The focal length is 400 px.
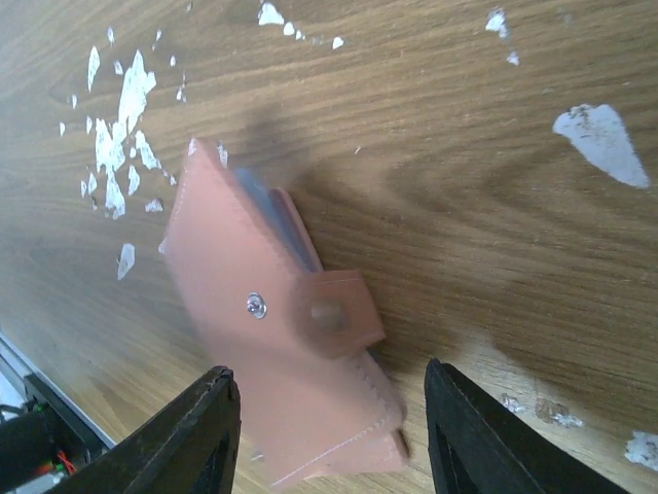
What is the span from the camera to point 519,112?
0.096 m

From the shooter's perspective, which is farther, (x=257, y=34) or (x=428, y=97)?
(x=257, y=34)

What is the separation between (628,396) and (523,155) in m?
0.060

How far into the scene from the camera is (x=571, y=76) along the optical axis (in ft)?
0.288

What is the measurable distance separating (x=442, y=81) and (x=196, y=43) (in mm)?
119

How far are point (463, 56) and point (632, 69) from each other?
0.121 ft

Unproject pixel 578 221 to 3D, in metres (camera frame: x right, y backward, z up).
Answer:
(0.056, -0.091, 0.006)

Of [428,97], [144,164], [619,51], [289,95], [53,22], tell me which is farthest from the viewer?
[53,22]

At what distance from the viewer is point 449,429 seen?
8.1cm

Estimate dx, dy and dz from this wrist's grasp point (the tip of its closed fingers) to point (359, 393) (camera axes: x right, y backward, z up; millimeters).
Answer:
(8, -17, -8)

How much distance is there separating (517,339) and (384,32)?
9.3cm

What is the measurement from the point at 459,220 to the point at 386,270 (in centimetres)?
2.8

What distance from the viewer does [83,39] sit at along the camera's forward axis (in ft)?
0.812

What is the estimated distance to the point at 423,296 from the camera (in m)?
0.119

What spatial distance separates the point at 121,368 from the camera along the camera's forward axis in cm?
28.3

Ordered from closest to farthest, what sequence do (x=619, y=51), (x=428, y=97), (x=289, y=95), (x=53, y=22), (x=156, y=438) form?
(x=156, y=438)
(x=619, y=51)
(x=428, y=97)
(x=289, y=95)
(x=53, y=22)

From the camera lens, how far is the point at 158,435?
6.2 centimetres

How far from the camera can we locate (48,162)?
32.2cm

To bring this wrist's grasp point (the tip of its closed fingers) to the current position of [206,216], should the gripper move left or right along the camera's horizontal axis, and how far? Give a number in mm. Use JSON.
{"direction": "left", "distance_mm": 40}

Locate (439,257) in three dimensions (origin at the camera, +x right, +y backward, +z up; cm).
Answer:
(3.1, -11.4, -0.3)

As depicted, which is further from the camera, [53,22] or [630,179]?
[53,22]

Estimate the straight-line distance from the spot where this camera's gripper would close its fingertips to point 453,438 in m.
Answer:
0.030

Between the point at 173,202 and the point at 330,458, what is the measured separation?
0.144 metres

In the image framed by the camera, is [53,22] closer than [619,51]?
No

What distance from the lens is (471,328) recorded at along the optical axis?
0.111 meters

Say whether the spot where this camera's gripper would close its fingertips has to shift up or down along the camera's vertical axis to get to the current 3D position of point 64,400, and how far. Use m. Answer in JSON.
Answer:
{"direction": "down", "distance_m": 0.117}

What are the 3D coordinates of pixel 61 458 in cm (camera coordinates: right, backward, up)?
(-25.9, -38.3, -20.1)
